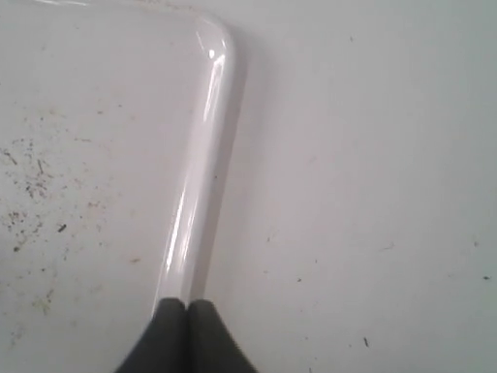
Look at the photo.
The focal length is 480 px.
How far away does the tray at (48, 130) sit from the point where this was shot, in metres?
=> 0.282 metres
Is the gripper currently to the right of the tray, so that it must move left?
=> yes
wrist cam: the tray above or below the jaws' center line, how far
I need it in metres.
=> up: 0.018 metres
